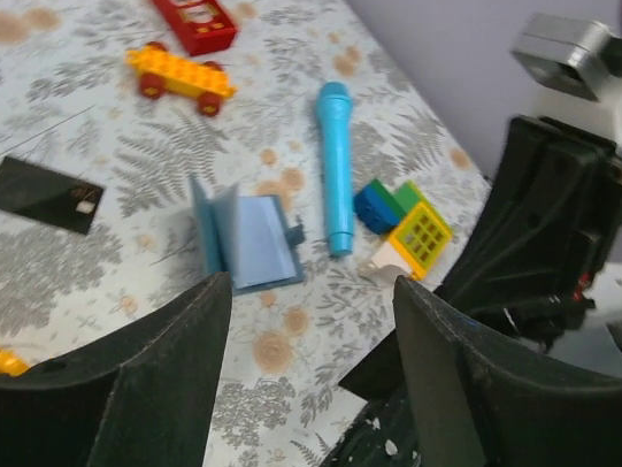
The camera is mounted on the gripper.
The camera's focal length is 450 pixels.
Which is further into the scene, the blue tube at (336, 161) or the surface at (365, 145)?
The surface at (365, 145).

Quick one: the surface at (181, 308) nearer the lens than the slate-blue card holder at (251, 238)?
Yes.

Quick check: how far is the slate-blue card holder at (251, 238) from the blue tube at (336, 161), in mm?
150 mm.

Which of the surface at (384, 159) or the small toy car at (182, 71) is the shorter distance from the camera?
The small toy car at (182, 71).

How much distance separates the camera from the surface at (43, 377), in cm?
6.4 cm.

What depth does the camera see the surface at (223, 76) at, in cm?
51.1 cm.

